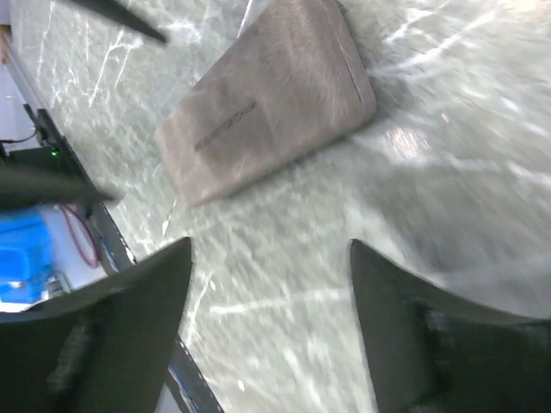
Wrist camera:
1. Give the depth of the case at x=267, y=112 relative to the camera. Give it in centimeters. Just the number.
17.0
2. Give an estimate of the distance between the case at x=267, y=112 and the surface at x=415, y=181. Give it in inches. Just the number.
3.2
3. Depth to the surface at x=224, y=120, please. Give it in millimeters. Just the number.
194
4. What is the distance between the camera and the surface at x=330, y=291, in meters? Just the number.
0.219
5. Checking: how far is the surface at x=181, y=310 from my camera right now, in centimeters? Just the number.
13.4
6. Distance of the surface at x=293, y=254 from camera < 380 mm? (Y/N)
Y
